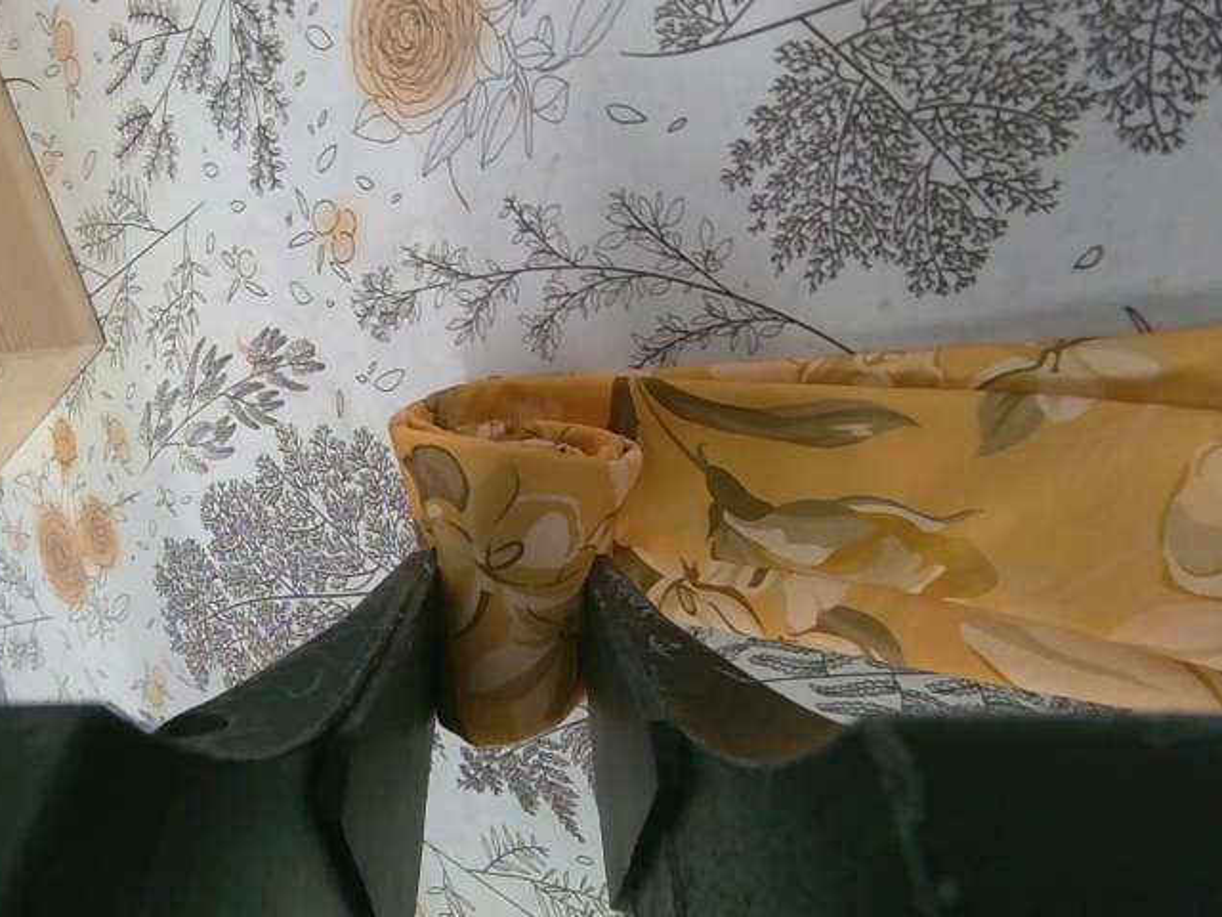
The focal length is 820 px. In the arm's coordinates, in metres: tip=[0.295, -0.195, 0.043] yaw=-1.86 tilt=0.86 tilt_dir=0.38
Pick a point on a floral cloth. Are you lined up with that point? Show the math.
Floral cloth: pixel (400, 199)
Spot straight below the gripper: (611, 522)
Gap right in the image ≈ -0.059 m
Gap up in the image ≈ 0.069 m
Image right, in the arm's axes = (cos(yaw), sin(yaw)) = (cos(-1.86), sin(-1.86)) = (-0.285, -0.958)
Image up, in the arm's axes = (-sin(yaw), cos(yaw)) = (0.958, -0.285)
Move = gap right · image right + gap up · image up = -0.059 · (-0.285, -0.958) + 0.069 · (0.958, -0.285) = (0.083, 0.037) m
New position = tip + move = (0.295, -0.195) + (0.083, 0.037) = (0.378, -0.158) m
Length of the move = √(0.083² + 0.037²) = 0.091 m
Lined up (within 0.02 m)? 0.091 ≥ 0.02, so no
